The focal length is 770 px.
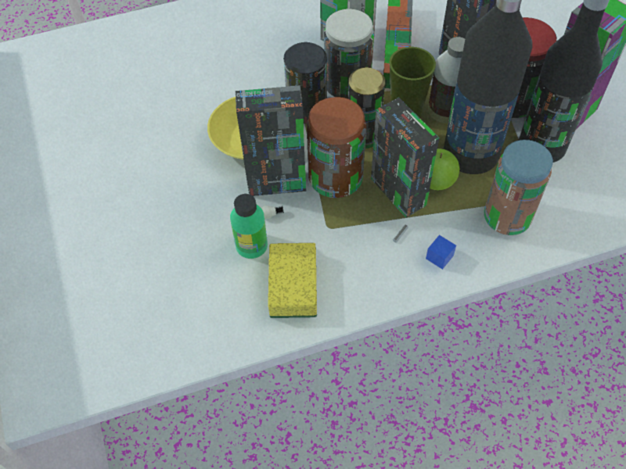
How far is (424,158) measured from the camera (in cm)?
103.6

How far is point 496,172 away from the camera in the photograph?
41.39 inches

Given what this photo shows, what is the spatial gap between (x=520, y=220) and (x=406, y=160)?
0.189 metres

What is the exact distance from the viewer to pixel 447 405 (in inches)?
65.83

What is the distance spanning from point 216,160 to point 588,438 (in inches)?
39.83

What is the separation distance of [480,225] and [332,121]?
273 millimetres

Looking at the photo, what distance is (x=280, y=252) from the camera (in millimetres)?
1071

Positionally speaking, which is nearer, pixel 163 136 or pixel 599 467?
pixel 163 136

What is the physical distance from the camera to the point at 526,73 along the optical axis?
114.9cm

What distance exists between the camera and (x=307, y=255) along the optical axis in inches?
42.07

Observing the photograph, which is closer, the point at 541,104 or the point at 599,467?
the point at 541,104

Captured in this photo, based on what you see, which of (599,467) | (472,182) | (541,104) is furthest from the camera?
(599,467)

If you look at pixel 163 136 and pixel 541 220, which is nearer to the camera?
pixel 541 220

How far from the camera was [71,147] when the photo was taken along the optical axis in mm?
1227

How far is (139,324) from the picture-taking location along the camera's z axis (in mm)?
1056

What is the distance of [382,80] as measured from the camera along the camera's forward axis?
1.111 metres

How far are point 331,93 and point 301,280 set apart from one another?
0.371 meters

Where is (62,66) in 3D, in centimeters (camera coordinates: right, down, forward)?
(-43.2, -29.0, 132.3)

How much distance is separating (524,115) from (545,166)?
246 millimetres

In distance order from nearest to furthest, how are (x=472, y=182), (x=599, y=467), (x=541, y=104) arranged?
(x=541, y=104) → (x=472, y=182) → (x=599, y=467)

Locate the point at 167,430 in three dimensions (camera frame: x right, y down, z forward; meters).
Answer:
(-0.315, 0.423, 1.653)

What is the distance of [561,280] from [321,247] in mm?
928

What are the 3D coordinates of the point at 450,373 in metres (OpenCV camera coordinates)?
(0.307, 0.311, 1.712)
